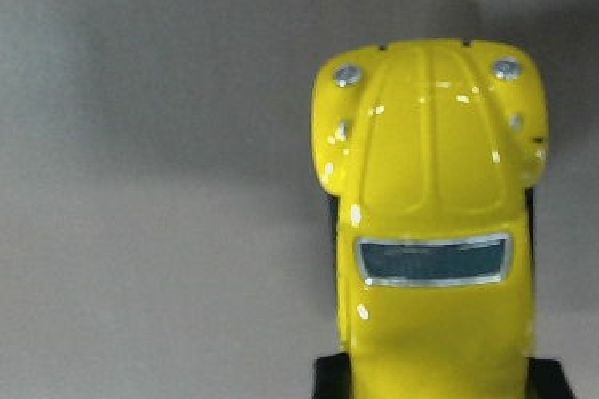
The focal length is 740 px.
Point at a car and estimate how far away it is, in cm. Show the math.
Position in the image: (428, 127)
Endpoints: (336, 272), (533, 259)
Apparent size = √((533 - 336)² + (272 - 259)²) = 197 px
Actual size ≈ 3.8 cm
Depth = focal length · actual size / apparent size = 740 · 3.8 / 197 = 14.3 cm
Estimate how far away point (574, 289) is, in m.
0.226
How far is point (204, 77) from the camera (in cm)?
20.6
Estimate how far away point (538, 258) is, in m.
0.222
